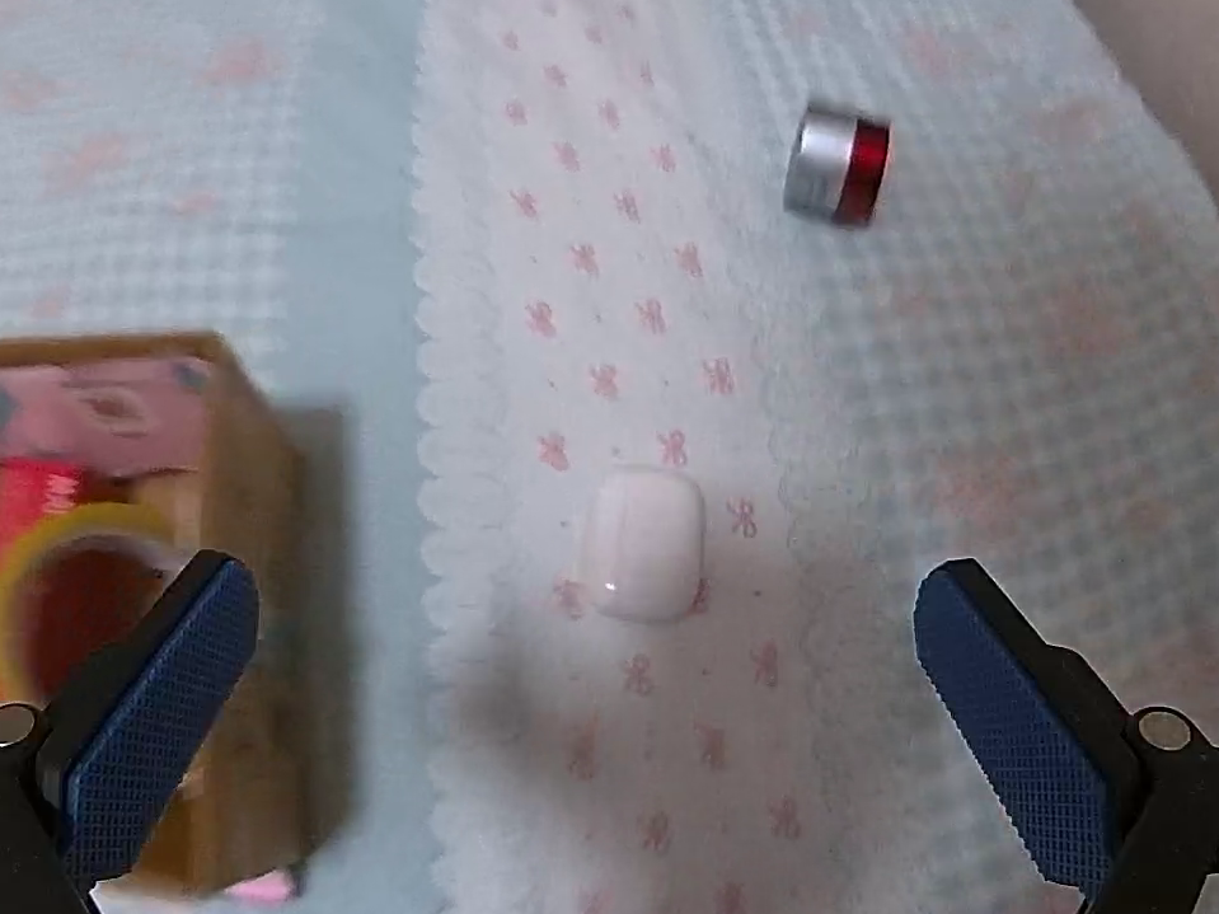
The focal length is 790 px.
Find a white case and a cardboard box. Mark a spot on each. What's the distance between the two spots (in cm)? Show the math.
White case: at (637, 544), depth ≈ 30.5 cm
Cardboard box: at (247, 453), depth ≈ 25.3 cm
Gap across the image ≈ 14.4 cm
Depth gap = 30.5 − 25.3 = 5.2 cm
Distance = √(gap across the image² + depth gap²) = √(14.4² + 5.2²) = 15.3 cm
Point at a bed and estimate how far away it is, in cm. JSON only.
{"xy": [1035, 376], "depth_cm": 35.0}
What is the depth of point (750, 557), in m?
0.31
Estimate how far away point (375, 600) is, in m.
0.29
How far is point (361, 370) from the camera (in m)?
0.34
